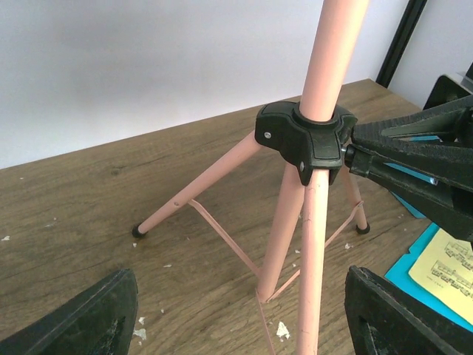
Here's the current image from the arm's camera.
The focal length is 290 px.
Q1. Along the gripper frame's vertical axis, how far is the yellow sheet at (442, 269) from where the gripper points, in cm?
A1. Down by 21.3 centimetres.

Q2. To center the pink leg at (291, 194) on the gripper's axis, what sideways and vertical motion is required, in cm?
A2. Right by 3.7 centimetres and down by 2.5 centimetres.

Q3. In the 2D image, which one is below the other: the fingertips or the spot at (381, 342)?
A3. The spot at (381, 342).

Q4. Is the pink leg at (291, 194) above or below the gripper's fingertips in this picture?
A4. Above.

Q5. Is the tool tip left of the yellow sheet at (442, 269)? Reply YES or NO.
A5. YES.

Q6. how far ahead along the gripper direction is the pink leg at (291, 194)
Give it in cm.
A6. 11.3 centimetres.

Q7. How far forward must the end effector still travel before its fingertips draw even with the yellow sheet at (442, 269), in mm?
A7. 243 millimetres.

